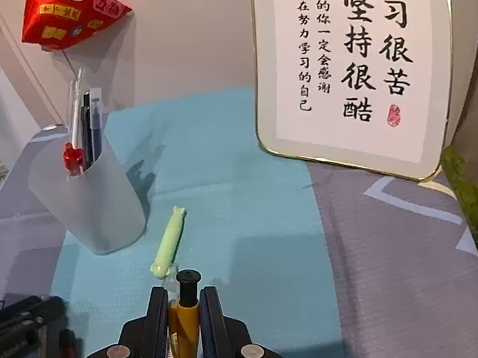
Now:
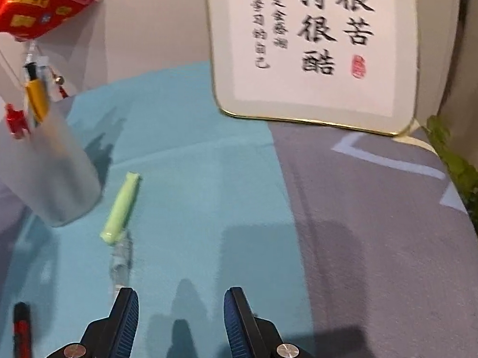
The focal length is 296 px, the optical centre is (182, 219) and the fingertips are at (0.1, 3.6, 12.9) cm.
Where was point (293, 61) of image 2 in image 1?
[335, 106]
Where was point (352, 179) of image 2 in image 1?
[382, 224]
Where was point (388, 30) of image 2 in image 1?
[423, 82]
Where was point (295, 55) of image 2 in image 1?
[337, 100]
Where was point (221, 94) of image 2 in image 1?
[264, 132]
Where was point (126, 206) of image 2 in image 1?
[174, 241]
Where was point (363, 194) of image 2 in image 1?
[391, 238]
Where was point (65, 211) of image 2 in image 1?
[110, 241]
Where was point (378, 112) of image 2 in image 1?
[408, 159]
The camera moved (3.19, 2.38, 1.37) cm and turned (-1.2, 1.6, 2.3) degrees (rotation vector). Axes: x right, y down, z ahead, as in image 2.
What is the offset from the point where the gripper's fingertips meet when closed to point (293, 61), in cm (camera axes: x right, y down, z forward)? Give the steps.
Same point in image 1: (335, 106)
Lens distortion: too large to triangulate
Depth by eye ≈ 21.6 cm
Right of the camera ≈ 9.5 cm
Down from the camera ≈ -13.6 cm
From the fingertips = (right, down, depth) − fingertips = (9.5, -13.6, 21.6) − (0.1, 3.6, 12.9) = (9.4, -17.2, 8.7) cm
If I closed now, would that point be between the fingertips? no
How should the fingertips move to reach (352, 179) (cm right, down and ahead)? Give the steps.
Same point in image 1: (382, 224)
Lens distortion: too large to triangulate
Depth by eye ≈ 19.8 cm
Right of the camera ≈ 13.0 cm
Down from the camera ≈ -3.0 cm
From the fingertips = (right, down, depth) − fingertips = (13.0, -3.0, 19.8) − (0.1, 3.6, 12.9) = (12.9, -6.6, 6.9) cm
If I closed now, would that point be between the fingertips? no
